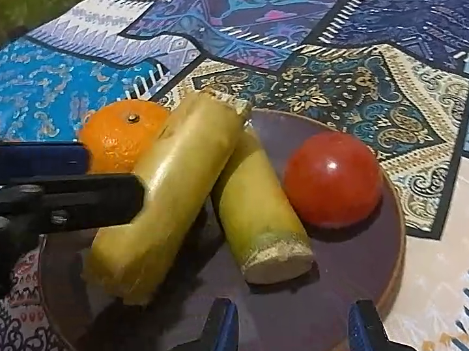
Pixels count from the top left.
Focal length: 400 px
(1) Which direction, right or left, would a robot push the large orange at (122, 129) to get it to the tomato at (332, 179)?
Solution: right
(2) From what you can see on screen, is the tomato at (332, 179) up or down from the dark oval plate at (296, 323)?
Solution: up
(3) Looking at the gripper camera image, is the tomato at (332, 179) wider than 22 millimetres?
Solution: Yes.
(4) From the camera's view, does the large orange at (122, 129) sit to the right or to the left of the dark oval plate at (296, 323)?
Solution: left
